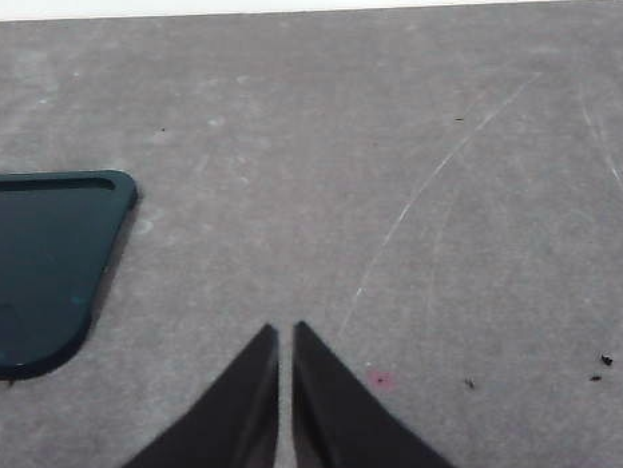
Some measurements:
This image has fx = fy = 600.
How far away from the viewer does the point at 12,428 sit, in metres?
0.242 metres, roughly.

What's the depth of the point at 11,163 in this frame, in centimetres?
I'd estimate 40.9 centimetres.

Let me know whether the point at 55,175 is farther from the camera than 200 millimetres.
yes

